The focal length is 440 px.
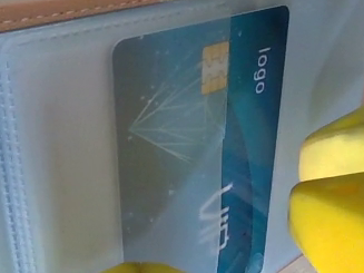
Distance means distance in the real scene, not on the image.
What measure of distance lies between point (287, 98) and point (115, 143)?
58 millimetres

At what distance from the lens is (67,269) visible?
0.087m

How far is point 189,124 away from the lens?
0.097 metres

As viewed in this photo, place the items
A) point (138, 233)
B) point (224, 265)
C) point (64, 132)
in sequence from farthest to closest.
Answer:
1. point (224, 265)
2. point (138, 233)
3. point (64, 132)

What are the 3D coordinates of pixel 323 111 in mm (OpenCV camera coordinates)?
(44, -8, 142)

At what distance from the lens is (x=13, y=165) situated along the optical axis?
0.071 meters

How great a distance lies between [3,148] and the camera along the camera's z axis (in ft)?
0.226

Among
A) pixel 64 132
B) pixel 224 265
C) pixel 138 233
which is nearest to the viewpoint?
pixel 64 132

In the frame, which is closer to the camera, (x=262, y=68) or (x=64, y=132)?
(x=64, y=132)

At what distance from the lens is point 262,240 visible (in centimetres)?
13.8

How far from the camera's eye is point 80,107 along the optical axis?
0.076 meters

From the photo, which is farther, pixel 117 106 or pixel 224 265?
pixel 224 265

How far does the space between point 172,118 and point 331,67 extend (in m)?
0.067

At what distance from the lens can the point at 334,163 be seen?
125mm

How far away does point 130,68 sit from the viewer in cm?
8.1

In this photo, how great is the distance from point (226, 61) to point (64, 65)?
41 mm

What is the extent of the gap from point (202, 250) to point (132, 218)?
0.099 feet

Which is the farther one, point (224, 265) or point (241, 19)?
point (224, 265)

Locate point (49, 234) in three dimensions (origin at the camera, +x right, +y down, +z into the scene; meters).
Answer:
(-0.025, 0.018, 0.081)

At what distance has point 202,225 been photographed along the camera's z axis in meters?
0.113

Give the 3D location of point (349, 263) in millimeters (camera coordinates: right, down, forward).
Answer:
(33, 25, 90)

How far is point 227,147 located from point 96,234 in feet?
0.129
